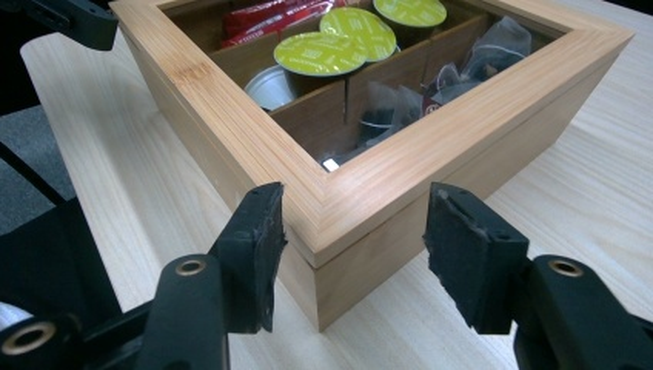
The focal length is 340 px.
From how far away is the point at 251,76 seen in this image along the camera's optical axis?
22.2cm

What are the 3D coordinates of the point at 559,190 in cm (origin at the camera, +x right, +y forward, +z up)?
(16.2, 23.0, -0.4)

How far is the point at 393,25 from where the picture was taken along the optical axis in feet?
0.758

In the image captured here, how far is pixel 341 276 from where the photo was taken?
5.27 inches

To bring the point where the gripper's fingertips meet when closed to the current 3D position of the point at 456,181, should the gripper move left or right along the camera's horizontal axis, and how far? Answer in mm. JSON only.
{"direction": "right", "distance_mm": 50}

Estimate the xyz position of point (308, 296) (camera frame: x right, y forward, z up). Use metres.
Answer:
(-0.007, 0.143, -0.048)

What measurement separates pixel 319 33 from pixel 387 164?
122 millimetres

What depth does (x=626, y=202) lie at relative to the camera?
8.78 inches

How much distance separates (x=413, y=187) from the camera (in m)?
0.121

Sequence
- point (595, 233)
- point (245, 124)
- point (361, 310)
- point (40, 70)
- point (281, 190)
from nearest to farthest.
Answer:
point (281, 190) → point (245, 124) → point (361, 310) → point (595, 233) → point (40, 70)

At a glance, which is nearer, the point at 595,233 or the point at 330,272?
the point at 330,272

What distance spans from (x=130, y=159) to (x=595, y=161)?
1.141 feet

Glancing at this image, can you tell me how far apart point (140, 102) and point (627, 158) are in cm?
39.5

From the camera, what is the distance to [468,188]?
0.580ft

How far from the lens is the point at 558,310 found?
0.179 ft

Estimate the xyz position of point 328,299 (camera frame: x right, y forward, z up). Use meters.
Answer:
(0.001, 0.144, -0.050)

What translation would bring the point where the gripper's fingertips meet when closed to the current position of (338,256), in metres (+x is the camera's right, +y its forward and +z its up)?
(-0.005, 0.006, -0.019)

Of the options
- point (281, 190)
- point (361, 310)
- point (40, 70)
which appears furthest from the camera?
point (40, 70)

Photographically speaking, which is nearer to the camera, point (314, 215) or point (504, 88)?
point (314, 215)

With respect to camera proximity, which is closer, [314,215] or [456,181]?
[314,215]

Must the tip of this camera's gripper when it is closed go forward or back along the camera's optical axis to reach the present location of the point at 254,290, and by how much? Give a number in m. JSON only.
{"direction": "back", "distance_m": 0.042}

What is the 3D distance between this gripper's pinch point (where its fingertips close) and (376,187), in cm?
1.3

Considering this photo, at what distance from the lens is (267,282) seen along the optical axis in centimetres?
7.9

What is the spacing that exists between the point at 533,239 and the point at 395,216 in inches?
5.08

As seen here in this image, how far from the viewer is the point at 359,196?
0.384 ft

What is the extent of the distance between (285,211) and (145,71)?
7.45 inches

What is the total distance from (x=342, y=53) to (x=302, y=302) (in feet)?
0.445
